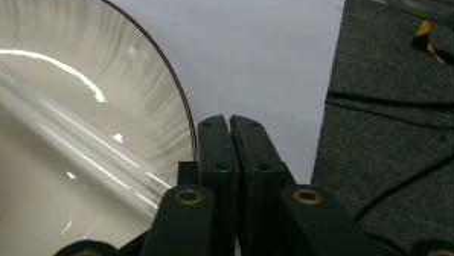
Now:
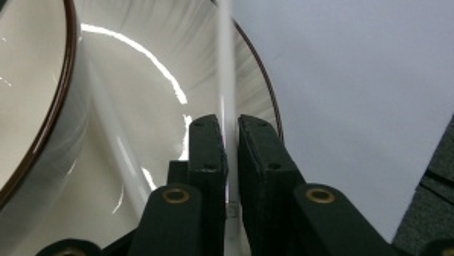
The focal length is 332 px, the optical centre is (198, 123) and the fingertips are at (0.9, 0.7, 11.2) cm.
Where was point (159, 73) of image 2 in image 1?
[64, 73]
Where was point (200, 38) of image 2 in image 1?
[90, 30]
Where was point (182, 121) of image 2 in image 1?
[98, 107]
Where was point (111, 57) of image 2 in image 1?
[15, 72]
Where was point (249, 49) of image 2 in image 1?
[133, 25]
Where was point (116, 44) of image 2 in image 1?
[16, 60]
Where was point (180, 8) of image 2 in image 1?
[63, 9]
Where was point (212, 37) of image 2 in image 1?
[100, 25]
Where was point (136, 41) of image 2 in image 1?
[33, 51]
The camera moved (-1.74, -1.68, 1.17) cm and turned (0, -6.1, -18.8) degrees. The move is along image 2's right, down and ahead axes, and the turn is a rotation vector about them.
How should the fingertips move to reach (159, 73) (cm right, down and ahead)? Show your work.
Match in image 1: (64, 73)
Lens distortion: small
With the camera's turn undone = (64, 73) rotated by (0, 6.1, 18.8) degrees = (125, 41)
Shift in x = 125 - 159 = -34 px
Pixels from centre = 125 - 198 = -73 px
Depth = (focal length * move right - pixels from centre * move ahead) / shift = (332 * (-1.74) - (-73) * 1.17) / (-34) = (-577.68 - (-85.41)) / (-34) = -492.27 / (-34) = 14.5 cm
Right of the camera = (x - centre x) * depth / focal length = (159 - 198) * 14.5 / 332 = -1.7 cm
Down from the camera = (y - centre y) * depth / focal length = (73 - 123) * 14.5 / 332 = -2.2 cm
From the fingertips = (right, down, depth) - fingertips = (-1.7, -2.2, 14.5) - (0.9, 0.7, 11.2) = (-2.6, -2.9, 3.3) cm
Is that point where the fingertips would close? no
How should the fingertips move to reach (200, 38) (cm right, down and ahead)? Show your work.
Match in image 1: (90, 30)
Lens distortion: small
With the camera's turn undone = (90, 30) rotated by (0, 6.1, 18.8) degrees = (162, 9)
Shift in x = 162 - 200 = -38 px
Pixels from centre = 162 - 198 = -36 px
Depth = (focal length * move right - pixels from centre * move ahead) / shift = (332 * (-1.74) - (-36) * 1.17) / (-38) = (-577.68 - (-42.12)) / (-38) = -535.56 / (-38) = 14.1 cm
Right of the camera = (x - centre x) * depth / focal length = (200 - 198) * 14.1 / 332 = 0.1 cm
Down from the camera = (y - centre y) * depth / focal length = (38 - 123) * 14.1 / 332 = -3.6 cm
From the fingertips = (right, down, depth) - fingertips = (0.1, -3.6, 14.1) - (0.9, 0.7, 11.2) = (-0.8, -4.3, 2.9) cm
Is that point where the fingertips would close? no
